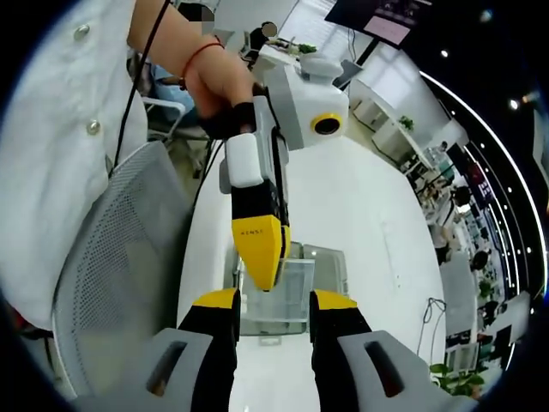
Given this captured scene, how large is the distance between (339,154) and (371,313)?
0.575 metres

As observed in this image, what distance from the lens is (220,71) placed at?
11.8 centimetres

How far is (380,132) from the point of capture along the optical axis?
322.5 cm

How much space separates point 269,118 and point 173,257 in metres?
0.263

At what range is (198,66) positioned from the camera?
121mm

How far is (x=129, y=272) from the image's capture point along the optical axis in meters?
0.167

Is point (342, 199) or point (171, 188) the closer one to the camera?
point (171, 188)

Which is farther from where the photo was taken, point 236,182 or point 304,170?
point 304,170

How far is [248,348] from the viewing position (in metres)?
0.227

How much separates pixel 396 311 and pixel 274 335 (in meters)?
0.421

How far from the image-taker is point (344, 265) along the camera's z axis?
13.94 inches

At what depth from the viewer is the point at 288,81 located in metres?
0.109

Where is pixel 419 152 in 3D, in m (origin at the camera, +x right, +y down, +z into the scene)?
(2.965, -1.186, 2.702)

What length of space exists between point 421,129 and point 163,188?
6.608 metres

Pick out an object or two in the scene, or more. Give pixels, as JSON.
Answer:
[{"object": "clear divider", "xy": [287, 296]}]

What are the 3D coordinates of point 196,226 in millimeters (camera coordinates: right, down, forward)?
(-138, 28, 299)

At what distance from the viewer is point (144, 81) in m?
0.573

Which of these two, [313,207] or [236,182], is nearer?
[236,182]
